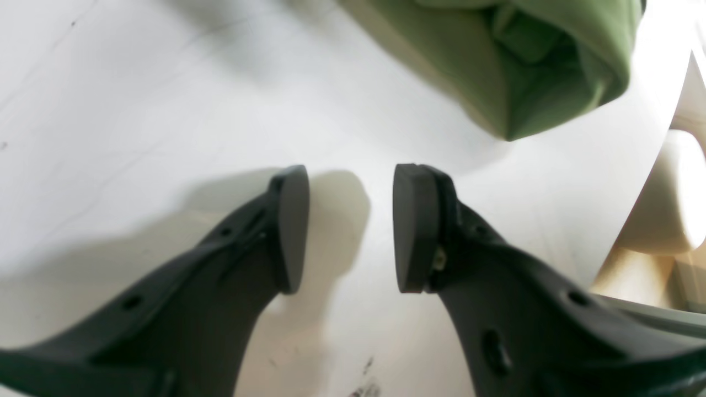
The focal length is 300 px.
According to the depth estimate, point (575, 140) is 19 centimetres from the camera.
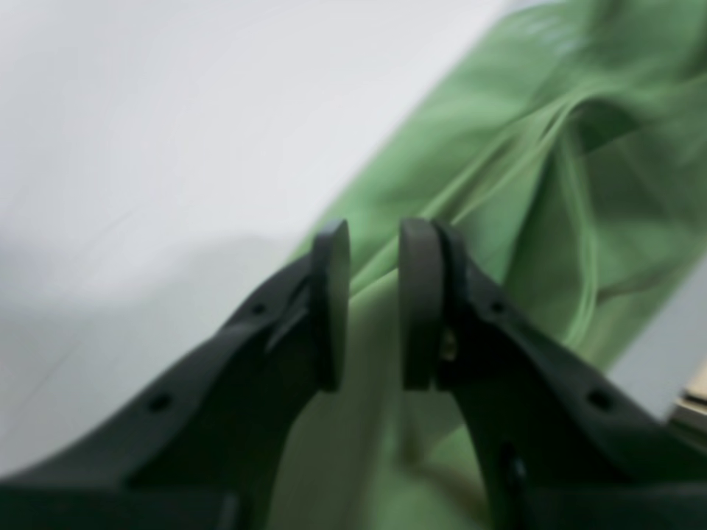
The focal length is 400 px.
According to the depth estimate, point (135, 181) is 15 centimetres from the camera.
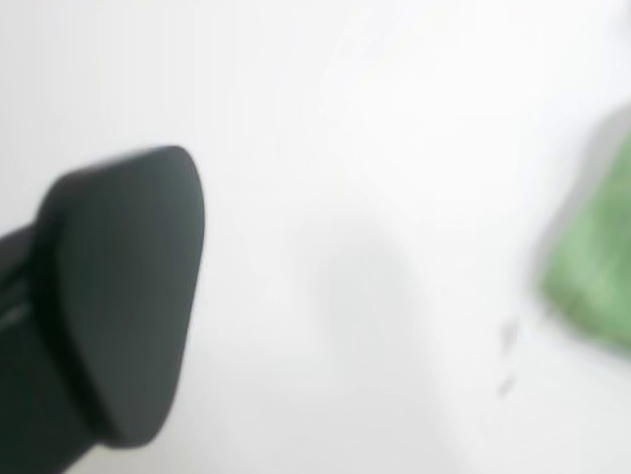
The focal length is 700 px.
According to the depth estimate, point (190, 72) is 29 centimetres from the camera.
